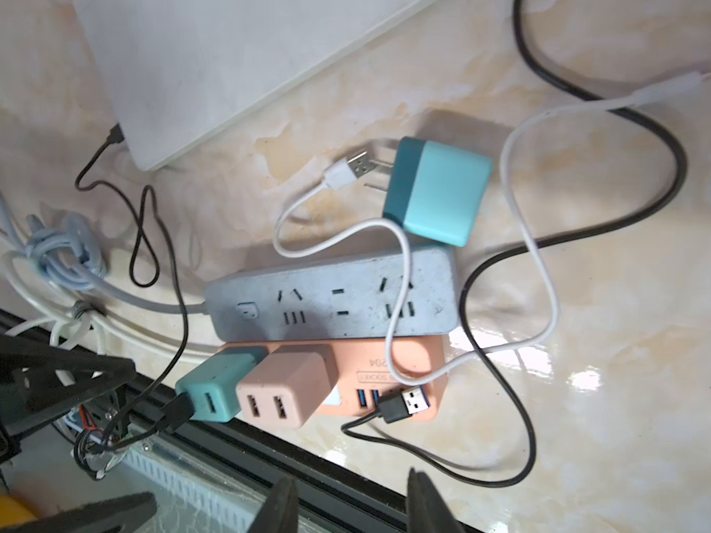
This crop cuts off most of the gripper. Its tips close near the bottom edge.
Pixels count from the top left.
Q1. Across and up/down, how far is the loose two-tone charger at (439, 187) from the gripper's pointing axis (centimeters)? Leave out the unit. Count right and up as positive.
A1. [4.1, 5.9]

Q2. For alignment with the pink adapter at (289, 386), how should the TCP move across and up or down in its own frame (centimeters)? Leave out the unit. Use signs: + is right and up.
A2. [-3.3, -2.9]

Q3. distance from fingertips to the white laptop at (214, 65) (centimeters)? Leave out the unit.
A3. 23.2

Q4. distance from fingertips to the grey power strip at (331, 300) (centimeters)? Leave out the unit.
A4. 12.6

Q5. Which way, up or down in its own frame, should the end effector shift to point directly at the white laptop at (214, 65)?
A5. up

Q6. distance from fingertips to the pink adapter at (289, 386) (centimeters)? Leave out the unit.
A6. 9.1

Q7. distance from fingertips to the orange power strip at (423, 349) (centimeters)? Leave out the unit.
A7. 10.7

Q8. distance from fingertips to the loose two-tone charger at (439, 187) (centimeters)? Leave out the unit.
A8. 13.2

